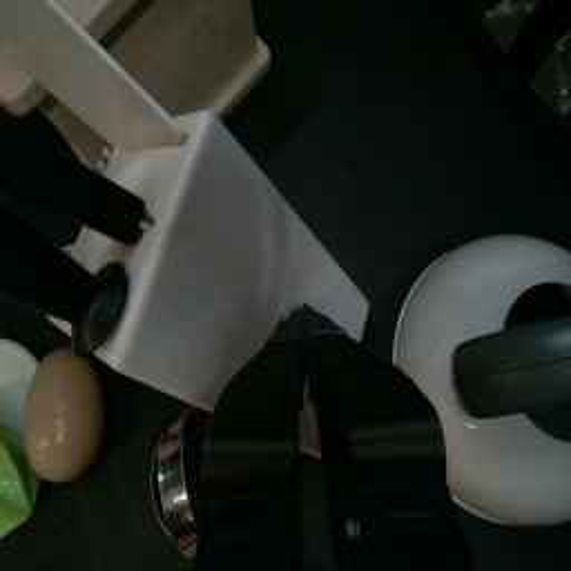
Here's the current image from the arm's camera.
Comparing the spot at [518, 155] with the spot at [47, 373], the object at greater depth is the spot at [518, 155].
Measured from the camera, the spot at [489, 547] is 7.0 inches away.
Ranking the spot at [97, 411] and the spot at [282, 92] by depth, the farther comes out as the spot at [282, 92].
